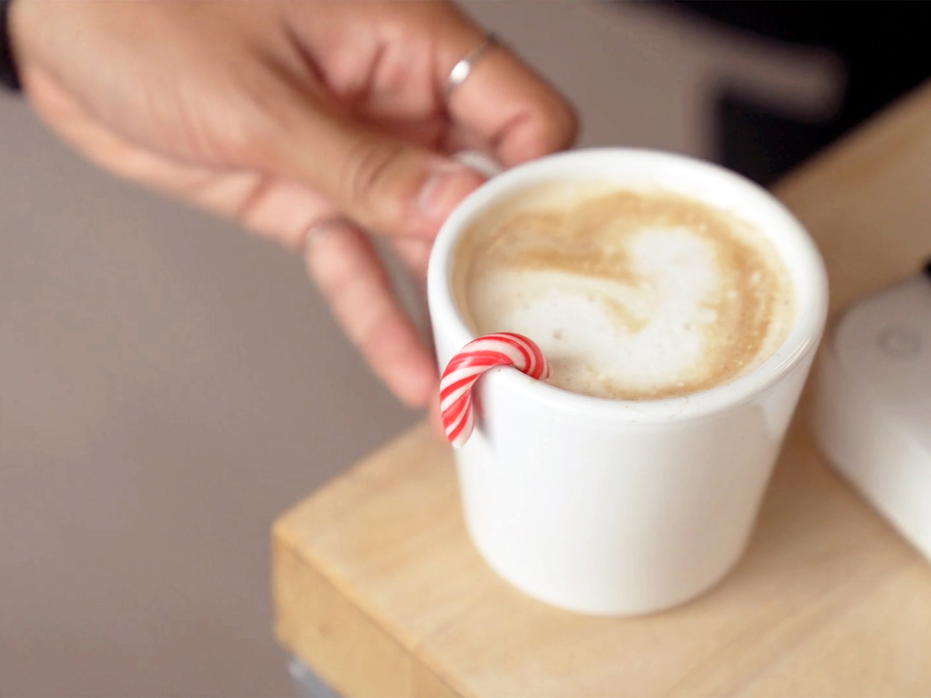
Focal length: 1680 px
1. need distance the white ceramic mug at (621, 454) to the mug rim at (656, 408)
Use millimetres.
Best guess: 13 mm.
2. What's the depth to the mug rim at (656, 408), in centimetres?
I'd say 31.5 cm.
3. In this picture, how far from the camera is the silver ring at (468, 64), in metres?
0.448 m, roughly.
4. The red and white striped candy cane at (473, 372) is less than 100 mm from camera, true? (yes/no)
No.
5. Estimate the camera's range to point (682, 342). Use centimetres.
34.5 cm from the camera.
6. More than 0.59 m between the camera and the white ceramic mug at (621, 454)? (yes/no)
No.
